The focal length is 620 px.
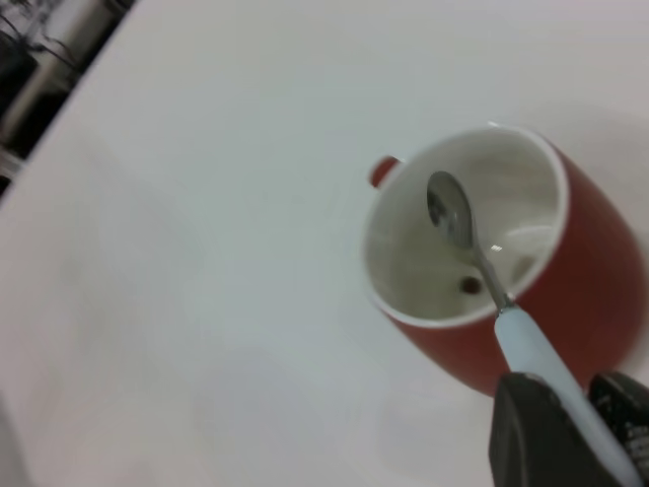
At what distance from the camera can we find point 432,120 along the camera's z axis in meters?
0.359

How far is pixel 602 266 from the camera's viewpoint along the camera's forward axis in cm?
21.0

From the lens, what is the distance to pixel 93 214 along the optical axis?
1.911 feet

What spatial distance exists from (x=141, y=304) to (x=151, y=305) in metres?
0.013

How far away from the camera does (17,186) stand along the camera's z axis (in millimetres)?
732

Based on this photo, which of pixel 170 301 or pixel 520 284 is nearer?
pixel 520 284

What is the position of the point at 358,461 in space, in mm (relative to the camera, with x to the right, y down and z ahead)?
(19, 103, 300)

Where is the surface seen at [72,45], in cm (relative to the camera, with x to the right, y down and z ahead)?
(-42.3, -35.0, 106.8)

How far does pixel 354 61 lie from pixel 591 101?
17.5cm

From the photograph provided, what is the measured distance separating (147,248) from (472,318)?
36.0cm

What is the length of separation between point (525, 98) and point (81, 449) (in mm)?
376

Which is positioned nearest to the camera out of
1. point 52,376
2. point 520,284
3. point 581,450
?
point 581,450

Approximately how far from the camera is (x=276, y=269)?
39.2 centimetres

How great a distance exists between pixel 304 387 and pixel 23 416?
301 millimetres

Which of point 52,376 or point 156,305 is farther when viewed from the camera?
point 52,376

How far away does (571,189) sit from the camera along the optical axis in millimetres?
194

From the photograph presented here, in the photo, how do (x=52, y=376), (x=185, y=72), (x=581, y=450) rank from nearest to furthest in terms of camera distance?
(x=581, y=450) → (x=52, y=376) → (x=185, y=72)

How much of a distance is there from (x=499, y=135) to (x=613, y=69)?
0.124m

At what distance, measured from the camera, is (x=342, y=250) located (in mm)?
363

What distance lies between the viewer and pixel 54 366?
51.9 centimetres

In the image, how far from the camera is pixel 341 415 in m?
0.317

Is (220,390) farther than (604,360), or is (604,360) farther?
(220,390)

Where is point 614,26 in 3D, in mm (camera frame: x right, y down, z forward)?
(147, -111, 310)
